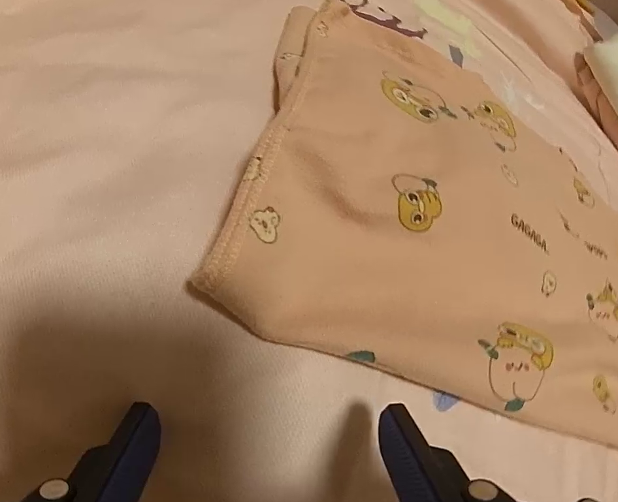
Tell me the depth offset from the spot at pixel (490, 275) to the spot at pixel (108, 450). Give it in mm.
-96

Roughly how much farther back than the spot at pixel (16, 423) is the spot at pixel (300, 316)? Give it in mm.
46

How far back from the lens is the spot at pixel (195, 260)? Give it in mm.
131

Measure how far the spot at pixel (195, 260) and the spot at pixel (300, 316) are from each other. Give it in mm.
40

